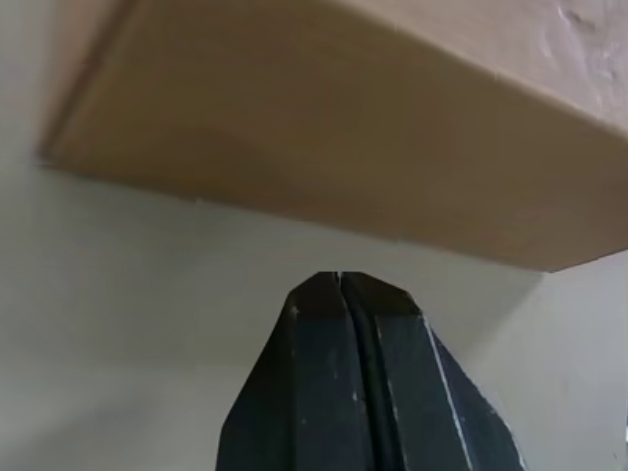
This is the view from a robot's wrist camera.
Q: i need the depth for point (336,96)
A rough figure will do. Spell it out.
A: ninety-eight millimetres
Q: Of the two, point (104,21) and point (87,288), which one is farther back?
A: point (87,288)
Q: What's the distance from my viewpoint to point (30,87)? A rough figure will do. Spell it out.
A: one hundred thirteen millimetres
Q: What depth does the camera see point (145,305) at? A rough figure will do. Spell it out.
A: one hundred twelve millimetres
Q: Between point (242,55) and point (159,327), how much farther out is the latter? A rough figure will do. Spell it out.
A: twenty-six millimetres
Q: Give the 3D distance separating point (336,96) and point (145,305). A rough figure will do. Spell it out.
A: fifty millimetres
